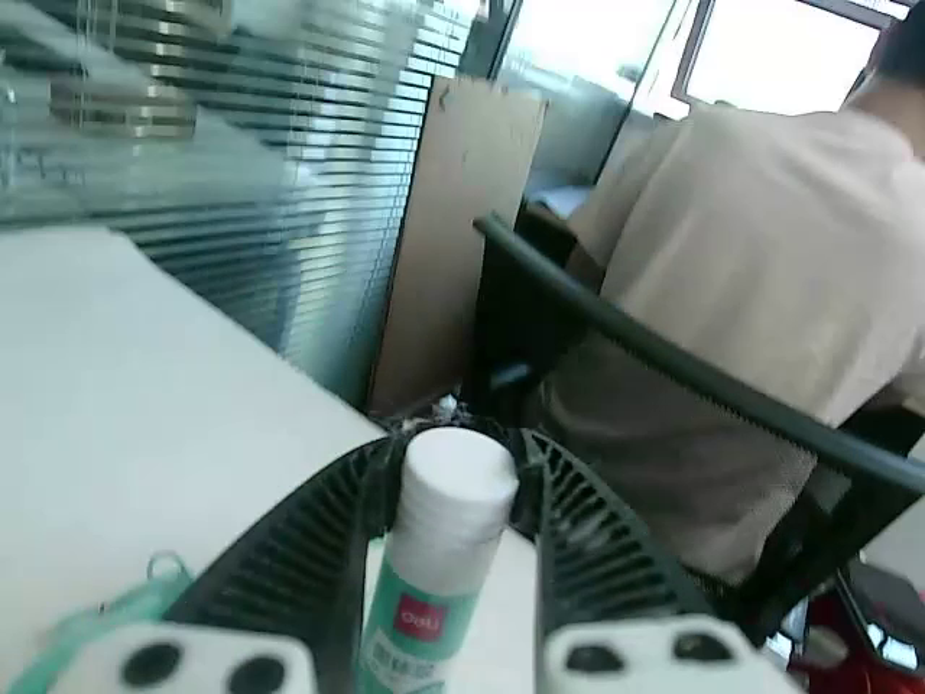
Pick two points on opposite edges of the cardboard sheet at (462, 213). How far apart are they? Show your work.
Real span ≈ 71.6 cm
Endpoints: (420, 405), (491, 83)
Span in pixels = √((491 - 420)² + (405 - 83)²) = 330 px
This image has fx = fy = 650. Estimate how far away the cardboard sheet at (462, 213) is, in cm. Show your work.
Depth = focal length × real span / span in pixels = 650 × 71.6 / 330 = 141.0 cm
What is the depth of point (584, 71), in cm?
168.7
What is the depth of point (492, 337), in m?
0.787
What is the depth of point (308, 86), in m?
0.973
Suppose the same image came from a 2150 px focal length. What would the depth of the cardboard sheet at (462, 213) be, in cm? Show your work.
Depth = focal length × real span / span in pixels = 2150 × 71.6 / 330 = 466.5 cm
